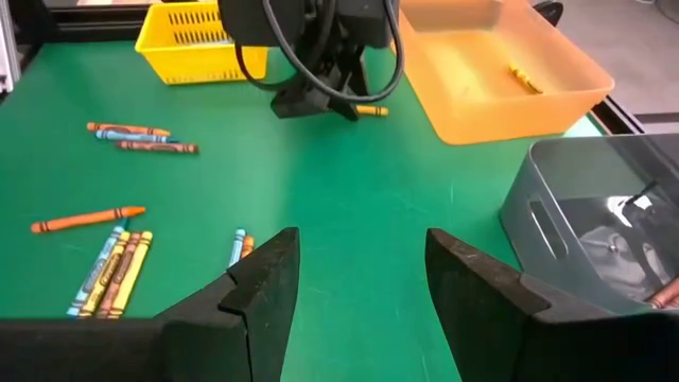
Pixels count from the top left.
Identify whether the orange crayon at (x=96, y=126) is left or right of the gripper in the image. Left
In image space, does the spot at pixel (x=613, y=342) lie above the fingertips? No
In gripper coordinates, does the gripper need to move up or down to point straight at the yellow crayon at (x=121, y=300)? Down
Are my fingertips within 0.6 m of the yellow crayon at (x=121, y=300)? Yes
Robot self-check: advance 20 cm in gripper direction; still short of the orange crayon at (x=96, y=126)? Yes
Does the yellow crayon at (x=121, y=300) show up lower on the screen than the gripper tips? Yes
